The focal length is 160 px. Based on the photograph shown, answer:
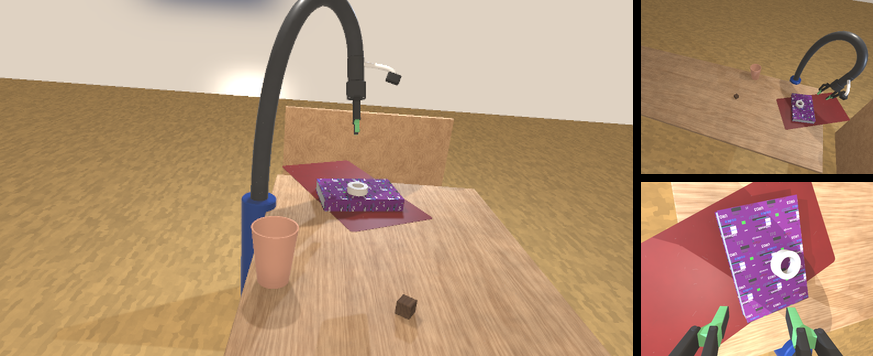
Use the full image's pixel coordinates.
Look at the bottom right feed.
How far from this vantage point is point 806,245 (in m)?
0.37

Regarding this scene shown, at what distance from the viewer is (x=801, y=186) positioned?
327 mm

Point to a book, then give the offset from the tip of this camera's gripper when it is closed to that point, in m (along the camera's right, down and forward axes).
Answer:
(756, 251), offset (-0.001, -0.074, 0.128)

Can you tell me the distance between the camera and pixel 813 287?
406mm

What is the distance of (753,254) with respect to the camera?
0.29 m

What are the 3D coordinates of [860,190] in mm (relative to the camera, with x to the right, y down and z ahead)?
(245, -185, 384)

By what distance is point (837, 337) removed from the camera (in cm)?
149.7

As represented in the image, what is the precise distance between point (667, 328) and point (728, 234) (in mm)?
207

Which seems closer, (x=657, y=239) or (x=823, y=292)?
(x=657, y=239)

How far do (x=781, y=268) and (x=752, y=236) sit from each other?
0.283 feet

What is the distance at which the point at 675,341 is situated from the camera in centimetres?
31.2

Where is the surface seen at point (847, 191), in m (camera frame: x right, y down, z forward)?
(0.206, -0.176, 0.371)

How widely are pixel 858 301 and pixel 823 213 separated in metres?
0.29

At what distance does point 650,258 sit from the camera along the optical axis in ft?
0.87

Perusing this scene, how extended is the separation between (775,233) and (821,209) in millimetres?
140

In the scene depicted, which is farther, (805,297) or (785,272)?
(805,297)

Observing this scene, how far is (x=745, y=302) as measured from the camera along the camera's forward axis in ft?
1.01
